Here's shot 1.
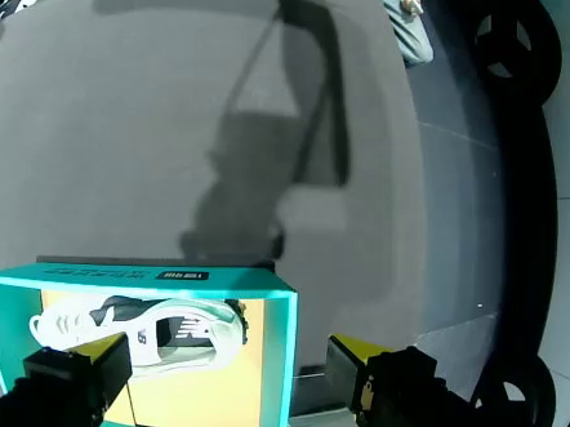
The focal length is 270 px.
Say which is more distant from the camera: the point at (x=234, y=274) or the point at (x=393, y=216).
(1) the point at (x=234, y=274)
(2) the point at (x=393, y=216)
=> (2)
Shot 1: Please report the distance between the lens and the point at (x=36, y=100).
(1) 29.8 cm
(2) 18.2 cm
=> (1)
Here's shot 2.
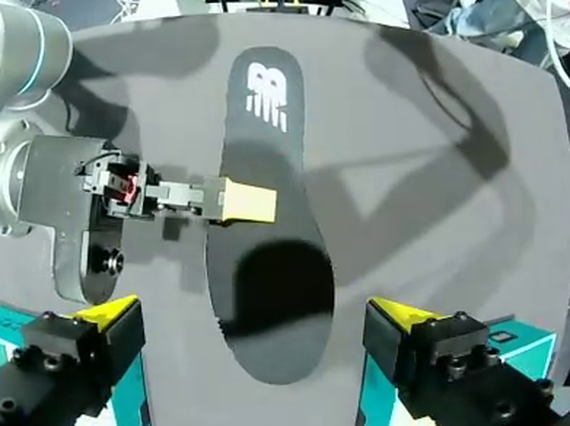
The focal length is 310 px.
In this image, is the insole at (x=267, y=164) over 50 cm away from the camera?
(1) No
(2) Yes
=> (1)
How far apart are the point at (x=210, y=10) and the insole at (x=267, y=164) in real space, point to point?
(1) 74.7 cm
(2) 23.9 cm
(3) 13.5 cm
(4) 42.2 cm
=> (1)
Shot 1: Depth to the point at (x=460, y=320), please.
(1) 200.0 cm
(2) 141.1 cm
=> (2)
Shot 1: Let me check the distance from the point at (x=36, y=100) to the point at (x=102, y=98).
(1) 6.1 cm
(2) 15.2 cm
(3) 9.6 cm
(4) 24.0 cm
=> (2)
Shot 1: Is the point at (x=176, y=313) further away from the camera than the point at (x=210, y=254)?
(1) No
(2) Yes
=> (1)
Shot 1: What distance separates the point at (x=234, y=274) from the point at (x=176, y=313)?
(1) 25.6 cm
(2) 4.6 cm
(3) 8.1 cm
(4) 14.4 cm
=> (3)
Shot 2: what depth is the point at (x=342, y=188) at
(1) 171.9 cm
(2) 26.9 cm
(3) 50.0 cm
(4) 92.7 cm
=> (3)
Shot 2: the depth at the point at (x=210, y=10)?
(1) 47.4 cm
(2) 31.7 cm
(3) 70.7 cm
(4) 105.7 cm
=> (3)
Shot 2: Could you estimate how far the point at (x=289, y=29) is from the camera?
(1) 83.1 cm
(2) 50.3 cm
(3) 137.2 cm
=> (2)
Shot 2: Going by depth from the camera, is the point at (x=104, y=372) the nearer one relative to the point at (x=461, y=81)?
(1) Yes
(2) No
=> (1)
